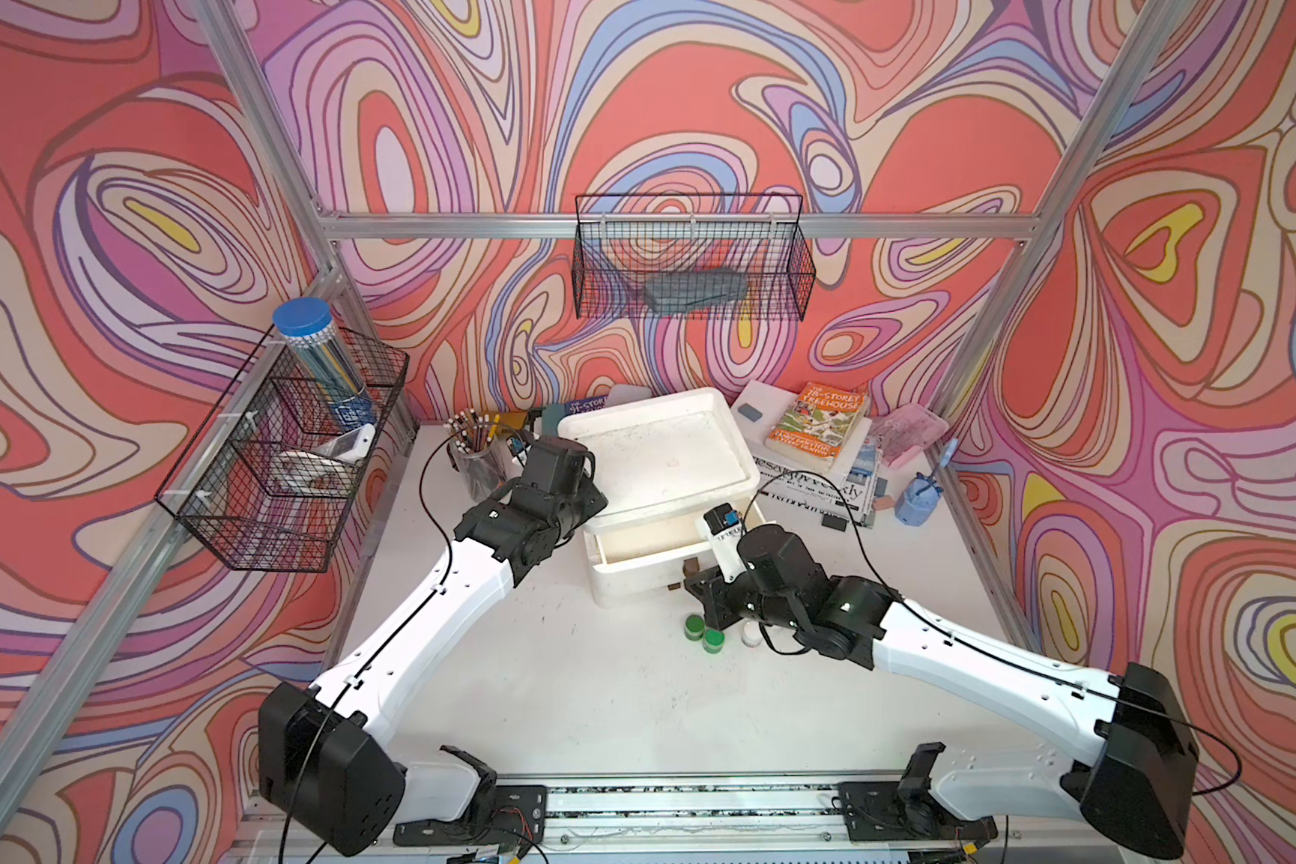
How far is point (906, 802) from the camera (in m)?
0.67
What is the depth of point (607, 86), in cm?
78.4
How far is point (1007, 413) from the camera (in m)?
1.02
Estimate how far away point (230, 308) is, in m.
0.72
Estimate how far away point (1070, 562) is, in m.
0.87
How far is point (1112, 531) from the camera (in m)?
0.79
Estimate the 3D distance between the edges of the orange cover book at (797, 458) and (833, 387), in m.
0.20
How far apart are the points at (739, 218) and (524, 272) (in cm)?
39.1
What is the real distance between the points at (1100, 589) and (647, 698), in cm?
69.7
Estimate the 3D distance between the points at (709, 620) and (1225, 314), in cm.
69.2
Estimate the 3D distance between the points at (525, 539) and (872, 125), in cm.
79.9
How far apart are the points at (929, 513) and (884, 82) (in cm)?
71.2
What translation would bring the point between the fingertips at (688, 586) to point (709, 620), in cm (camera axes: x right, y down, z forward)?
1.9, 2.1, -9.9
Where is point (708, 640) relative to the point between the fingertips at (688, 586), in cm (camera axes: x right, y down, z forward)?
4.0, 10.8, 10.5
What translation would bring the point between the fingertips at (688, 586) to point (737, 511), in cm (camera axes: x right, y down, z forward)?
5.3, -11.3, -10.2
